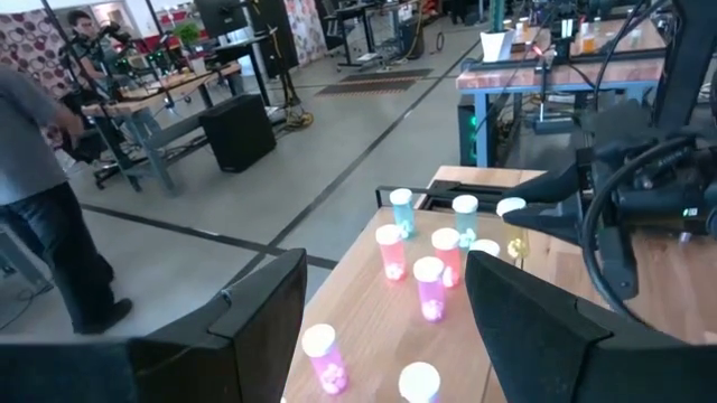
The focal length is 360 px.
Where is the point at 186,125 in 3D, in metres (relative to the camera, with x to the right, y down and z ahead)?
(-1.623, -0.731, 3.363)

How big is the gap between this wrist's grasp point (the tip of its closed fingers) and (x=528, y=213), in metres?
0.268

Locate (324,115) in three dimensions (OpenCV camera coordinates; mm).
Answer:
(-437, -1063, 4358)

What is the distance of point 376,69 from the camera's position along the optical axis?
223.14 inches

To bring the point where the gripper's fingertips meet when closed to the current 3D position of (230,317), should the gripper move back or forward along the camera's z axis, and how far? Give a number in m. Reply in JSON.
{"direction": "back", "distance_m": 0.045}

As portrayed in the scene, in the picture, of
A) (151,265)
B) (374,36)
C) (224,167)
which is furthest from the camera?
(374,36)

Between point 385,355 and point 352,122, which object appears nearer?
point 385,355

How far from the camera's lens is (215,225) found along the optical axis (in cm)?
262.4

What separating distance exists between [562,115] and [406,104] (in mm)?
2076

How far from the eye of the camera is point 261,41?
13.698 ft

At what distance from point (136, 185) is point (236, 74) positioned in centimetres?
150.5

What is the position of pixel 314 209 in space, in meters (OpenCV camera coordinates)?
(-0.327, 0.039, 2.556)

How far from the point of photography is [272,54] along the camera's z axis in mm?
4563

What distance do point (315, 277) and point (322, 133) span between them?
2268 millimetres

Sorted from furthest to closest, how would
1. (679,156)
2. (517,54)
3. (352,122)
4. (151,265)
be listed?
(352,122) → (151,265) → (517,54) → (679,156)

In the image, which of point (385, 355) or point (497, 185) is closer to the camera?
point (385, 355)

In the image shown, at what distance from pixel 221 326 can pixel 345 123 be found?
4.048 meters

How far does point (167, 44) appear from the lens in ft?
10.922

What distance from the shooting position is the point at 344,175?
9.663 feet

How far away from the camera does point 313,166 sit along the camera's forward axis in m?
3.214

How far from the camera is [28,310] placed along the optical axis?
212.2 centimetres

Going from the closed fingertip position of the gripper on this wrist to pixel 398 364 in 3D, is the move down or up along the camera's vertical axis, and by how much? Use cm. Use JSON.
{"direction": "down", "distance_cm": 12.1}

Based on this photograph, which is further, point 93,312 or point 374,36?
point 374,36

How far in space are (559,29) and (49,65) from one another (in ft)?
15.517

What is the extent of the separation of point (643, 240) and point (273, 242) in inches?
78.71

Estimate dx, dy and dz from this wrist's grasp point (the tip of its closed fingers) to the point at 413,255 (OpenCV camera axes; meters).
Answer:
(0.053, 0.042, 0.325)

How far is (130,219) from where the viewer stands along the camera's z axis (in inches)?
116.74
